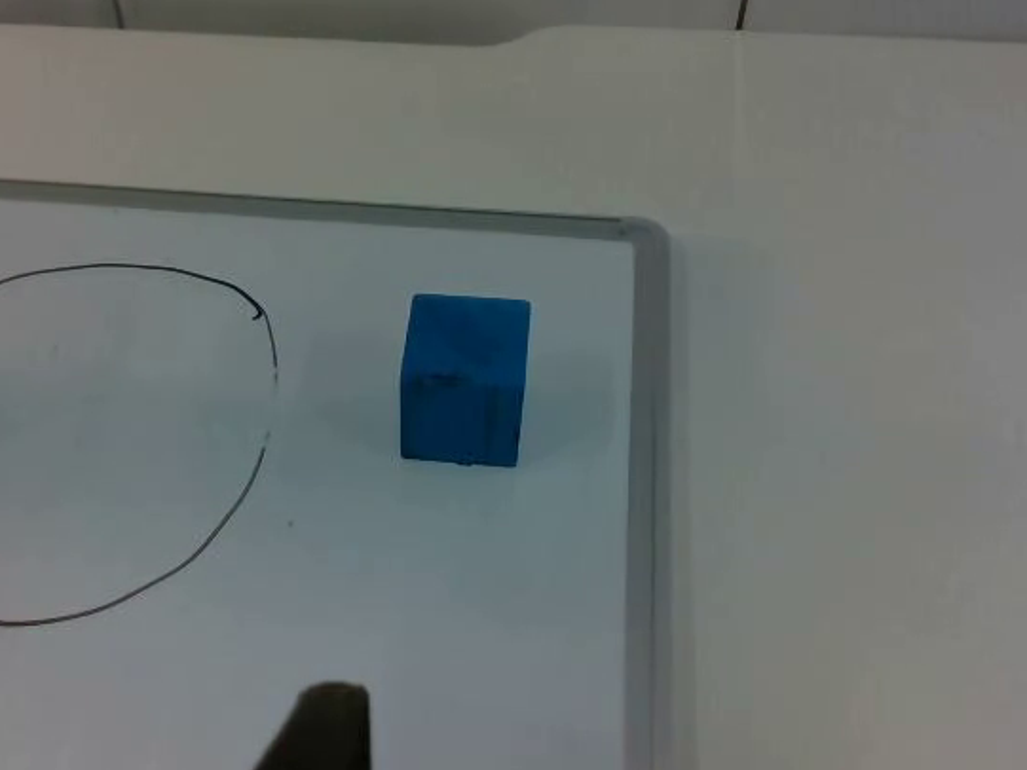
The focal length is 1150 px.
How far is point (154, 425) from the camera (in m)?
0.501
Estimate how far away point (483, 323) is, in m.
0.463
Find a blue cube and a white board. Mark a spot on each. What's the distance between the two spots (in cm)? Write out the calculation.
Blue cube: pixel (467, 344), depth ≈ 45.6 cm
White board: pixel (92, 412), depth ≈ 50.7 cm
Gap across the image ≈ 16.4 cm
Depth gap = 50.7 − 45.6 = 5.1 cm
Total distance = √(gap across the image² + depth gap²) = √(16.4² + 5.1²) = 17.2 cm
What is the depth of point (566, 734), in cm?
40.0
